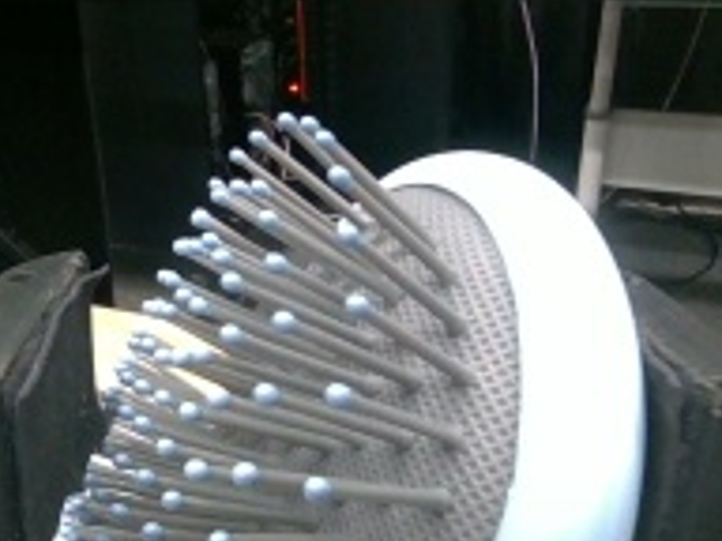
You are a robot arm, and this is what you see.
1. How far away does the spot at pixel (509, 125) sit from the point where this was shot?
about 1.63 m
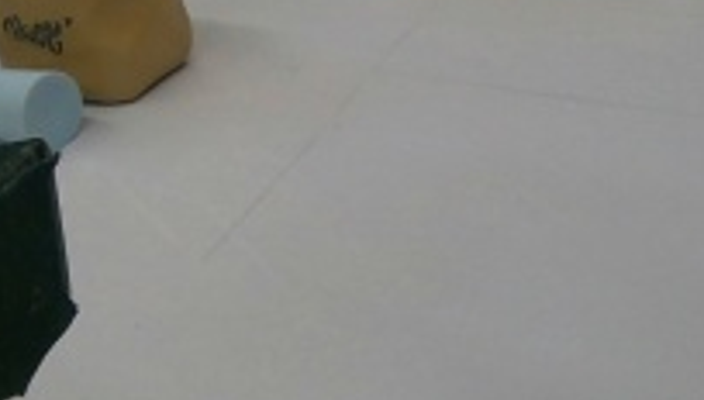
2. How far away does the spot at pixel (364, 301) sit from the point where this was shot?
about 0.21 m
